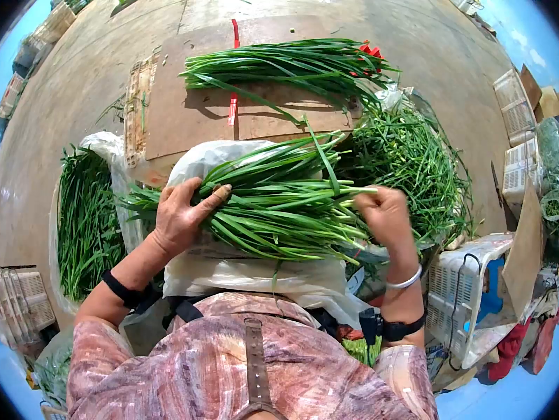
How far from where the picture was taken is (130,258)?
0.884 feet

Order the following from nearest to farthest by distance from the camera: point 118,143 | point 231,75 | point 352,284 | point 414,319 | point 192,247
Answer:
1. point 414,319
2. point 192,247
3. point 231,75
4. point 118,143
5. point 352,284

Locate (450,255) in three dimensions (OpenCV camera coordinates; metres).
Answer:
(0.701, 0.186, 0.657)

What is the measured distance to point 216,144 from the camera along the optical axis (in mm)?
349

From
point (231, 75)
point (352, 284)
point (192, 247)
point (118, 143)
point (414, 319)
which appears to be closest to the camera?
point (414, 319)

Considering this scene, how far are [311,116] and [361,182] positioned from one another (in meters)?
0.242

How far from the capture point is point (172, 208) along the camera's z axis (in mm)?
294

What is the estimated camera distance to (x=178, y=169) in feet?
1.128

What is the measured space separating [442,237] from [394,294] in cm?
42.2

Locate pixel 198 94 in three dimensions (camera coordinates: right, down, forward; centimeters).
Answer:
(-18.2, -25.9, 40.9)

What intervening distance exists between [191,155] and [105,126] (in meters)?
0.978

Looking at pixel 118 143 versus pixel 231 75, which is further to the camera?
pixel 118 143

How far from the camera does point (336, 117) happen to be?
40.8 cm

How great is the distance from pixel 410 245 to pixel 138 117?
63.2cm

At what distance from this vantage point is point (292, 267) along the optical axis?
0.342 m

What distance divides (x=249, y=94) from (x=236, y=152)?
145 mm

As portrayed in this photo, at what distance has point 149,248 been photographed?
28.8 centimetres

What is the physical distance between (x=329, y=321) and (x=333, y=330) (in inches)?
1.33

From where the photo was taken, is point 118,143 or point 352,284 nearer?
point 118,143

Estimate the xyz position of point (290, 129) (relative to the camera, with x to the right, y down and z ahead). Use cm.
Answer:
(2.1, -16.1, 40.6)

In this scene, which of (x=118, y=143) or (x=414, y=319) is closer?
(x=414, y=319)

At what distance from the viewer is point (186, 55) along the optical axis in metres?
0.414

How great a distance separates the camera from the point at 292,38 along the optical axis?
421 millimetres
